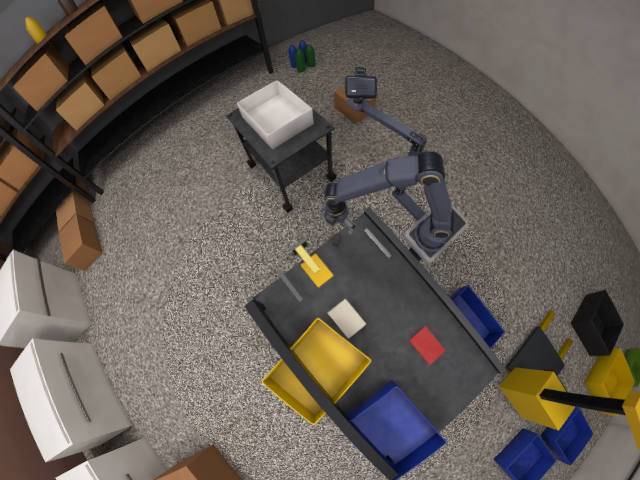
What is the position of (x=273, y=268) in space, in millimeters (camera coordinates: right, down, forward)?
(-345, 212, 2038)

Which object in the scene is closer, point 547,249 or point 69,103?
point 69,103

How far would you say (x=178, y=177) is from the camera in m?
2.368

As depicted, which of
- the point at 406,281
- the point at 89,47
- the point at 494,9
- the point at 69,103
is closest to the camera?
the point at 406,281

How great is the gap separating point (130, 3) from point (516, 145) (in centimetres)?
396.3

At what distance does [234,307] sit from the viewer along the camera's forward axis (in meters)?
1.957

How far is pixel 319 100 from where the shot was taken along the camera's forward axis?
101.13 inches

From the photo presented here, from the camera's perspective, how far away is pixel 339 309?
1.054 meters

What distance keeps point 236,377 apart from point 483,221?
2.312 m

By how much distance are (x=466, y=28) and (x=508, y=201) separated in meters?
2.286

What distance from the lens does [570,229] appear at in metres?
1.986

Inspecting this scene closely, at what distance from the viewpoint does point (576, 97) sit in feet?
5.870

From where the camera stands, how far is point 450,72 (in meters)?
2.691

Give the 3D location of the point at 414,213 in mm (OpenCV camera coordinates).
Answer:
(384, -108, 1082)

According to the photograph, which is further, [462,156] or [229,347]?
[462,156]

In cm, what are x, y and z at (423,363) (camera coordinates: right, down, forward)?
(41.6, 49.6, 99.0)

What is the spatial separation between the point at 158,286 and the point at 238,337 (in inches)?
32.89

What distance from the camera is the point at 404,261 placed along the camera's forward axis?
3.710 ft

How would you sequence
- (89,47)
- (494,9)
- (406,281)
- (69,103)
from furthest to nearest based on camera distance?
1. (494,9)
2. (69,103)
3. (89,47)
4. (406,281)

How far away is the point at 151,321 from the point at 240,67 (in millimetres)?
2966

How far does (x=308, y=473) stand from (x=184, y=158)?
2.940 metres

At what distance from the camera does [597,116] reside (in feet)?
5.495
